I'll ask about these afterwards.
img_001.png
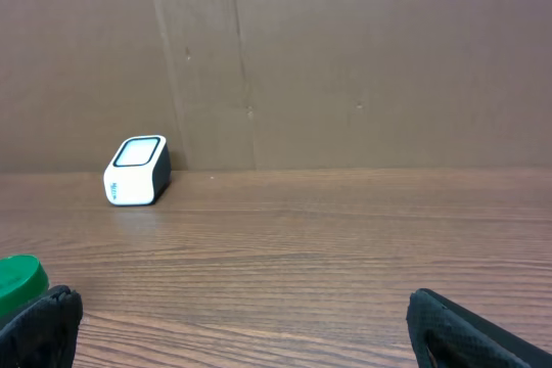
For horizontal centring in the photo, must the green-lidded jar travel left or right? right
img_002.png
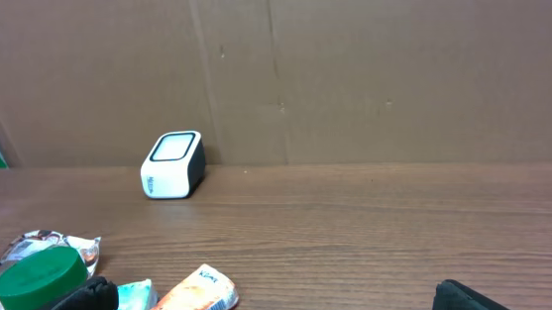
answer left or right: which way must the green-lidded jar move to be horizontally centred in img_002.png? right
